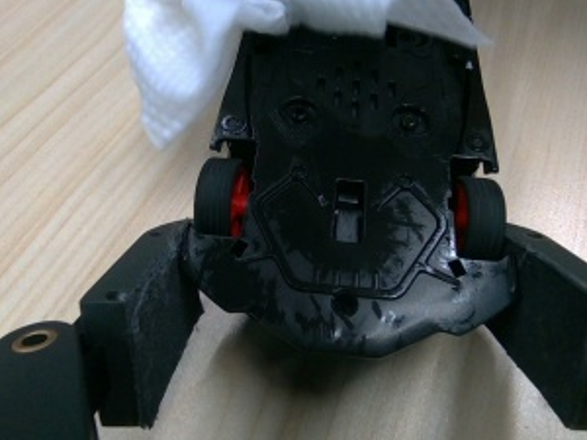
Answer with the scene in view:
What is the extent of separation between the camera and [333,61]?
0.323 feet

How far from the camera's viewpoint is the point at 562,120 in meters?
0.14

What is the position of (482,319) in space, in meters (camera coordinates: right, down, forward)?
(0.034, 0.018, 0.075)

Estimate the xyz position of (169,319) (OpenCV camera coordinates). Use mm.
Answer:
(-23, 18, 78)

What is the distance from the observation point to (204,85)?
0.12 m

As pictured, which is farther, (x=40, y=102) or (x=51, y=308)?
(x=40, y=102)

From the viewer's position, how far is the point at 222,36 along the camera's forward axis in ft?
0.33

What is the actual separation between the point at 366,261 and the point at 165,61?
0.264 ft

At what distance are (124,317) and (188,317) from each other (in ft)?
0.09

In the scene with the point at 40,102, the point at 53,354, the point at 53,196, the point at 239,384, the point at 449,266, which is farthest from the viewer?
the point at 40,102

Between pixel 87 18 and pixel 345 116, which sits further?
pixel 87 18

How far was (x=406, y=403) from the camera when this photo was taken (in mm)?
99

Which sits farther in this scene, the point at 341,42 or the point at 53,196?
the point at 53,196

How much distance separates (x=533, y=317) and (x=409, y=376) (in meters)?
0.04

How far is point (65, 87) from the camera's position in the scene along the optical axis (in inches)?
7.18

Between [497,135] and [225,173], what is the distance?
97 millimetres

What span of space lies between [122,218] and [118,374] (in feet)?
0.28

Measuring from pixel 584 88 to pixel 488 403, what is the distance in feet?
0.37

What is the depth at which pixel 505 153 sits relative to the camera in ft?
0.44

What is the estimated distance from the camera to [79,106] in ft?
0.57

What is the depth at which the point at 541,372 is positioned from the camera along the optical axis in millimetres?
73

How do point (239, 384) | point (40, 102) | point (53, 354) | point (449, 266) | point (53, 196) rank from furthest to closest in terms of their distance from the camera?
point (40, 102)
point (53, 196)
point (239, 384)
point (449, 266)
point (53, 354)

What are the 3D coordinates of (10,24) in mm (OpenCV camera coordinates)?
(-144, -100, 217)
